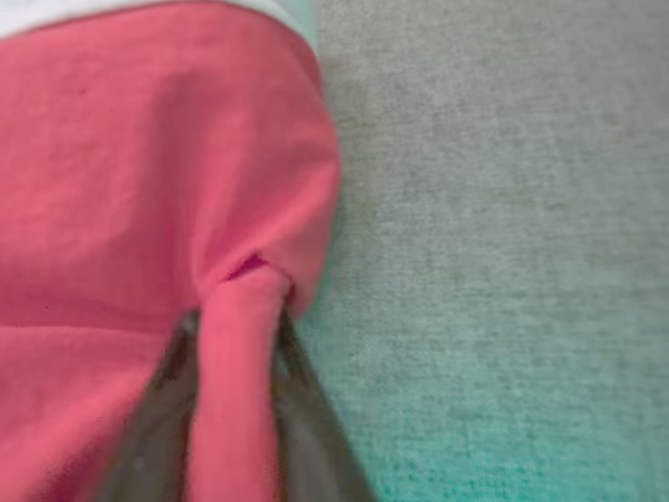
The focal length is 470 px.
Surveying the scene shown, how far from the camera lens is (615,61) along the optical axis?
13.4 cm

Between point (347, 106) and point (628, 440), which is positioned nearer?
point (628, 440)

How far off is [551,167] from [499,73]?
3.2 cm

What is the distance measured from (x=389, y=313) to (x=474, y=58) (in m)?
0.076

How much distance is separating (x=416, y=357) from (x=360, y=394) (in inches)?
0.54

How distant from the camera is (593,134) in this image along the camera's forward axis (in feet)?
0.405

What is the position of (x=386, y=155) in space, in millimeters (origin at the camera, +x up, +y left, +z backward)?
(24, -12, -125)

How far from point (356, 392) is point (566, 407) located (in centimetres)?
3.7

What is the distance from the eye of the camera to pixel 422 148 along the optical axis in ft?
0.410

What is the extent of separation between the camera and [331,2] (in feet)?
0.522

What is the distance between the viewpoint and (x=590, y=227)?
0.368 ft

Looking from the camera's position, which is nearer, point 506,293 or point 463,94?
point 506,293

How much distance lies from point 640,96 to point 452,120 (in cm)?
4.2

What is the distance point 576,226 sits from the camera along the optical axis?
112 millimetres

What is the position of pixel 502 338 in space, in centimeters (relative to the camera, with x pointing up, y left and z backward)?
(-1.8, -3.3, -10.2)

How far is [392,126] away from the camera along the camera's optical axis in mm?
129

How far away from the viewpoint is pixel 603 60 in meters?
0.134

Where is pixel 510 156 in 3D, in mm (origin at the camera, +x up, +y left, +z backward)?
(22, -40, -122)

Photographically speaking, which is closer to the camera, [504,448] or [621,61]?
[504,448]

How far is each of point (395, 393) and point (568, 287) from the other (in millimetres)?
41

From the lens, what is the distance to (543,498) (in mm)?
89
